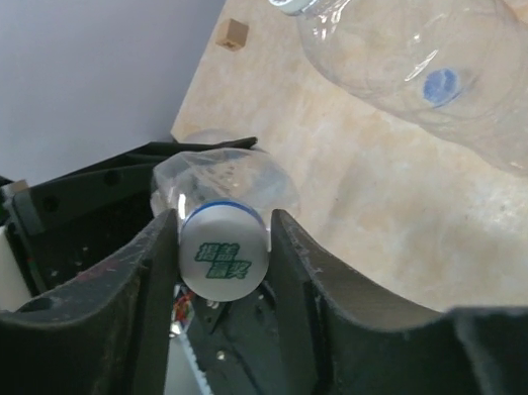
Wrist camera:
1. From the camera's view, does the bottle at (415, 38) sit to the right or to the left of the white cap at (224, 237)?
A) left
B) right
B)
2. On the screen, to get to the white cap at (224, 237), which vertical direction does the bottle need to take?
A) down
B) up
A)
